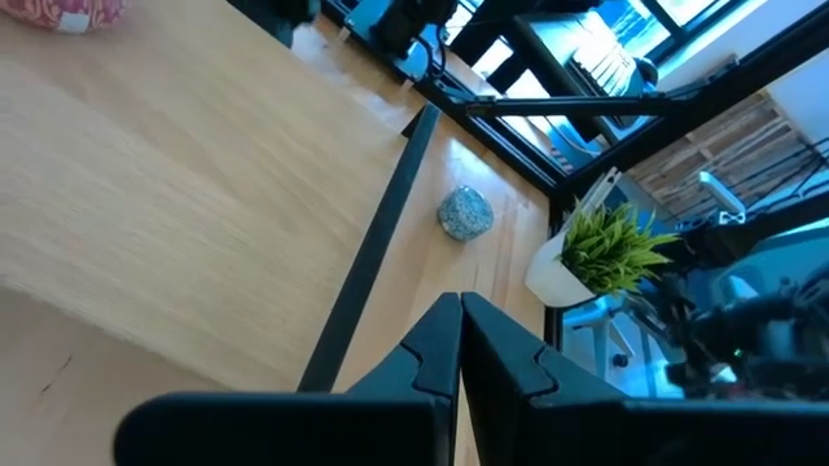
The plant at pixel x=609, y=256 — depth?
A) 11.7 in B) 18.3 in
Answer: B
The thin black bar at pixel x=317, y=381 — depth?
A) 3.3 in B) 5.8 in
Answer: B
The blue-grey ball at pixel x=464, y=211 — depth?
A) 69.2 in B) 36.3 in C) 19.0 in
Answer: C
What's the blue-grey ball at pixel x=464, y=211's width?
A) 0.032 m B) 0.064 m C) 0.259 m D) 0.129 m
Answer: B
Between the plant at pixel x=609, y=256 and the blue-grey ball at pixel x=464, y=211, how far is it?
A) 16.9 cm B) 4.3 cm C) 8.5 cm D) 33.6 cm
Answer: A
